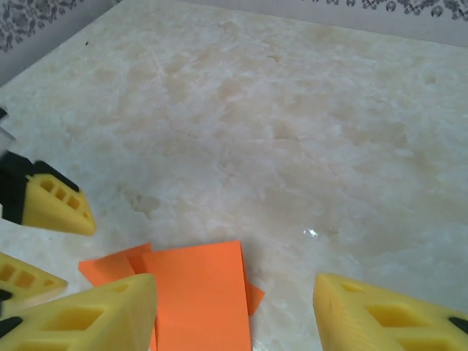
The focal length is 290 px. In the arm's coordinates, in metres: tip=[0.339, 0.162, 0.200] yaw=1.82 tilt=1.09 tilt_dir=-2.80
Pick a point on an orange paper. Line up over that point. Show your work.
Orange paper: pixel (200, 279)
Going straight down, the gripper lands at: (272, 349)
Gap right in the picture: about -0.064 m
Gap up in the picture: about 0.060 m
Picture right, in the arm's axes = (cos(yaw), sin(yaw)) = (cos(1.82), sin(1.82)) = (-0.247, 0.969)
Picture up, in the arm's axes = (-sin(yaw), cos(yaw)) = (-0.969, -0.247)
Move = gap right * picture right + gap up * picture up = -0.064 * (-0.247, 0.969) + 0.060 * (-0.969, -0.247) = (-0.042, -0.077) m
Goal = tip + move = (0.339, 0.162) + (-0.042, -0.077) = (0.297, 0.085) m
Length of the move = sqrt((-0.042)^2 + (-0.077)^2) = 0.088 m
Lined up before moving (within 0.02 m)? 0.088 >= 0.02, so no
